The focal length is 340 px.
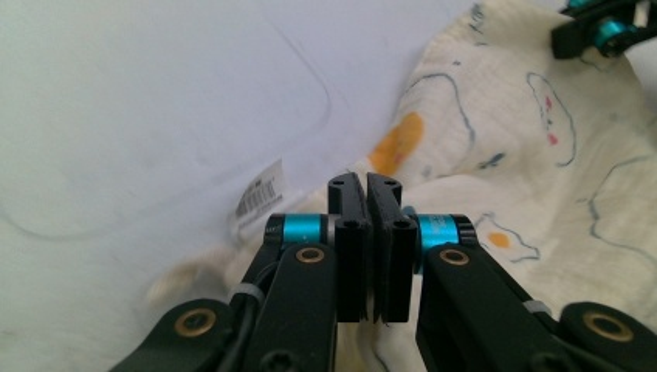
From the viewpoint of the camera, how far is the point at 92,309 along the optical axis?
109mm

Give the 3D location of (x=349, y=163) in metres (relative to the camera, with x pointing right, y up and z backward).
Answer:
(0.010, 0.011, -0.161)

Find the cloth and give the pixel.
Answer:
(513, 155)

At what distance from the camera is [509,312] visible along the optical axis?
0.181 ft

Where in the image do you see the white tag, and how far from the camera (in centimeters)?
[257,192], 13.6 centimeters

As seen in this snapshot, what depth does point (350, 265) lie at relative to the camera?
0.08 metres

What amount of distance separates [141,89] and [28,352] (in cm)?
10.9

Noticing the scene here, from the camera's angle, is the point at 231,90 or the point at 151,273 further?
the point at 231,90

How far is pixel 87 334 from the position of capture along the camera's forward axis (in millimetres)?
105

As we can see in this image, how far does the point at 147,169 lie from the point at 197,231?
0.04m

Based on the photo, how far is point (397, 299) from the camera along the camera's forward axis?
79mm

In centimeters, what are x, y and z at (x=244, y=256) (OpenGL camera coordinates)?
(-3.1, -2.6, -12.3)

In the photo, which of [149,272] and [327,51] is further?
[327,51]

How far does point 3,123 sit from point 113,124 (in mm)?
38

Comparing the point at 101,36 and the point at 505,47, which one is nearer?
the point at 101,36

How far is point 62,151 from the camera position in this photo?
13.2 cm

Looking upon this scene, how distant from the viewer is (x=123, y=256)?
0.389 ft

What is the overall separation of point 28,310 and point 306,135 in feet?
0.39

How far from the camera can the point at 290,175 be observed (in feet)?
0.49
